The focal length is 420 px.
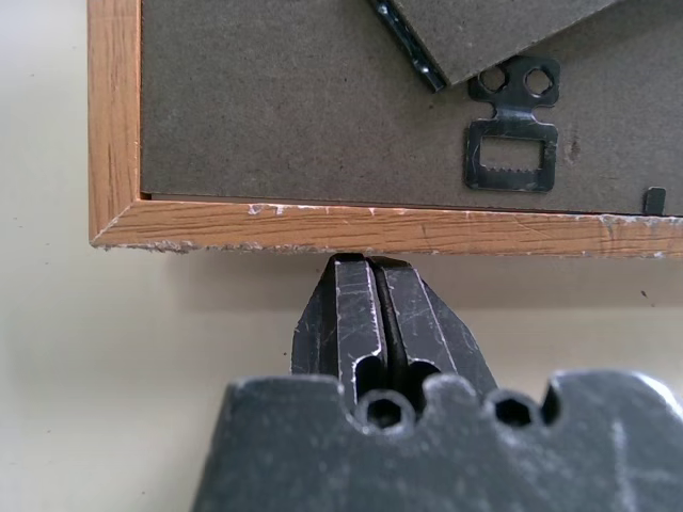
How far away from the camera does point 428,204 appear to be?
0.099 meters

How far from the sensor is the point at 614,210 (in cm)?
11.0

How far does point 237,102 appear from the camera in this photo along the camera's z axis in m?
0.092

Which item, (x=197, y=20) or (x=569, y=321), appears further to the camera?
(x=569, y=321)

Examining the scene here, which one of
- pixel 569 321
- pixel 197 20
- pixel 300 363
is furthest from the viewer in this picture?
pixel 569 321

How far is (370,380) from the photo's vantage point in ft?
0.214

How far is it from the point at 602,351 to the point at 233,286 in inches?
4.65

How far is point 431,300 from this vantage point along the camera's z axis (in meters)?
0.078

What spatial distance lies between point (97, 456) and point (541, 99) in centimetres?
14.9

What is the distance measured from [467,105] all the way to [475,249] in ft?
0.115

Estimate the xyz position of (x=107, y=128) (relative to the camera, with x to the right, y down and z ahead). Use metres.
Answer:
(-0.048, -0.026, 0.087)

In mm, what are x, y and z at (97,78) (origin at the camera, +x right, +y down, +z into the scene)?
(-50, -37, 88)

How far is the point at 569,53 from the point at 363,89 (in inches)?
2.24

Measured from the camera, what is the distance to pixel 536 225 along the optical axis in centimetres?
10.1

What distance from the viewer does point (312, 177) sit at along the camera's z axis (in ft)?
0.309

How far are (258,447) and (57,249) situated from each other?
10.8 centimetres

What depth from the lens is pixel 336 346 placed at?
0.064 metres

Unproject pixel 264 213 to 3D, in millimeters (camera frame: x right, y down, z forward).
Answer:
(-15, -9, 88)

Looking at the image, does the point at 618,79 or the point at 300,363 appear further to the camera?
the point at 618,79

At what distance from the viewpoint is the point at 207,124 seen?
0.298 ft

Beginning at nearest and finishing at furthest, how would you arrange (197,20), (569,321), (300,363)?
(300,363)
(197,20)
(569,321)

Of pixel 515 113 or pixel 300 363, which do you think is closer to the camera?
pixel 300 363

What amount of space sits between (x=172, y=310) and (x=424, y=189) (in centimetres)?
7.8
